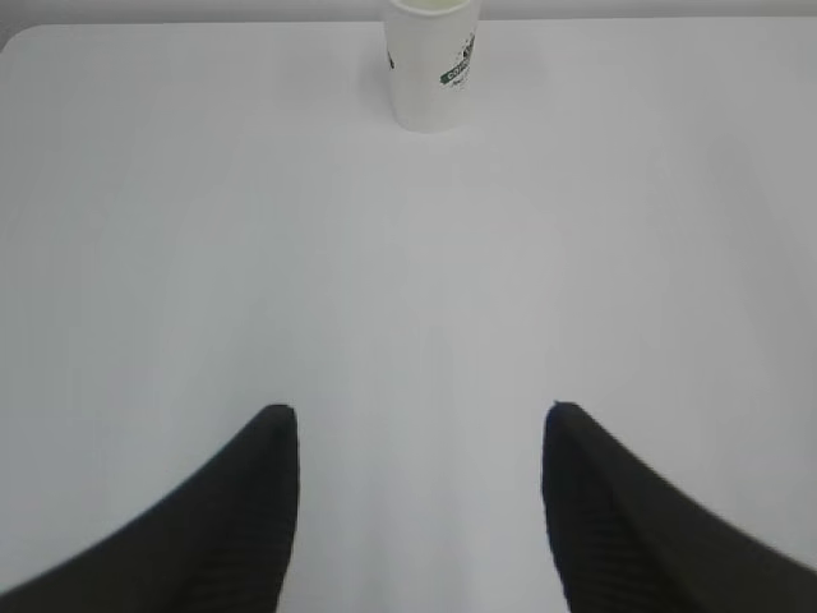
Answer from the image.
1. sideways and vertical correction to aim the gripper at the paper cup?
Move the gripper 0.4 inches to the right and 3.1 inches up.
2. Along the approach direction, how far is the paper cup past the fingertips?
The paper cup is 14.5 inches ahead.
